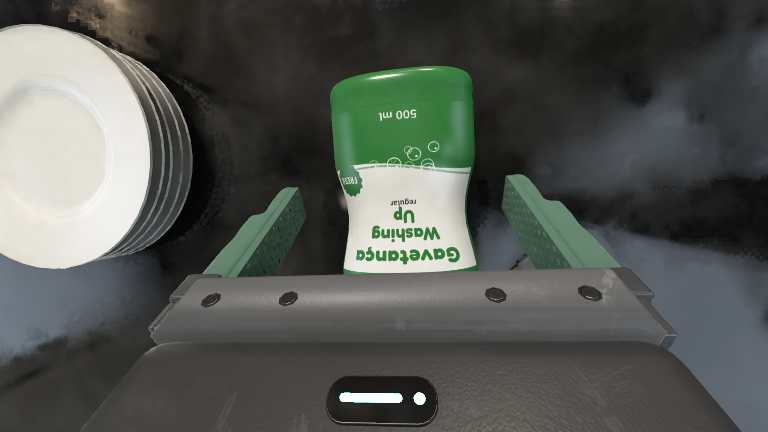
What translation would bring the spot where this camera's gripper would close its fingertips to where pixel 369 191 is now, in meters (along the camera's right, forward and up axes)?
(-0.016, -0.013, 0.002)

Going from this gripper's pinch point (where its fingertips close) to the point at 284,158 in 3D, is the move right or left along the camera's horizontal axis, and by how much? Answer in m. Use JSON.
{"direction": "left", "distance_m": 0.077}

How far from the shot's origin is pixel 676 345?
0.615ft

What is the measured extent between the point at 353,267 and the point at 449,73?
0.109 m

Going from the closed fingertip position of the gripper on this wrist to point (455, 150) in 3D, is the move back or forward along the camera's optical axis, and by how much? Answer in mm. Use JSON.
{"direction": "back", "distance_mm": 20}

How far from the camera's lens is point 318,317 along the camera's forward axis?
6.8cm

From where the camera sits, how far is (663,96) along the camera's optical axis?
0.573ft

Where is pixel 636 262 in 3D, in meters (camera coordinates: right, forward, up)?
(0.159, 0.185, -0.029)

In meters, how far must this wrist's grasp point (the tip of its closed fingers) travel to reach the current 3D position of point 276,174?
0.093

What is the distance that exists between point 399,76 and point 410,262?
3.58 inches

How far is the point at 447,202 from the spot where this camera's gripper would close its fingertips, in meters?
0.028

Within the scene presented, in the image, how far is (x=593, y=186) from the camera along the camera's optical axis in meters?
0.183

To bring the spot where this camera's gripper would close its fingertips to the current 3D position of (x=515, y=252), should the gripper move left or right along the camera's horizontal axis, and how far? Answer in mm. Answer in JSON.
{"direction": "right", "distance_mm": 77}

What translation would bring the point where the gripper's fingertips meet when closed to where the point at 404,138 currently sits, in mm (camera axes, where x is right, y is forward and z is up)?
(1, -21, 27)

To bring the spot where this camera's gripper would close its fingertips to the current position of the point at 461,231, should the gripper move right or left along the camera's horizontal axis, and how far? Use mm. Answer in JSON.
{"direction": "right", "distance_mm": 31}

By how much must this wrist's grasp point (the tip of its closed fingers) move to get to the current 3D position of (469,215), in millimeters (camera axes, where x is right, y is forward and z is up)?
(47, 29, -10)

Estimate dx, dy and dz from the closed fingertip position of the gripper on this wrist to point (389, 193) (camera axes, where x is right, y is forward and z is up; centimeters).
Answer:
(-0.6, -1.5, 0.1)

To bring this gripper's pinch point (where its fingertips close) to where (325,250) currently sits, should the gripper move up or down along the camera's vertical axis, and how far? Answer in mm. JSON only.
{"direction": "down", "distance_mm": 34}

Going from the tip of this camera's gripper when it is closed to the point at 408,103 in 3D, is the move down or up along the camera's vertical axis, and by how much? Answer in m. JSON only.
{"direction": "up", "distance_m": 0.043}

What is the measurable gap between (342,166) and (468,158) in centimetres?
6.5
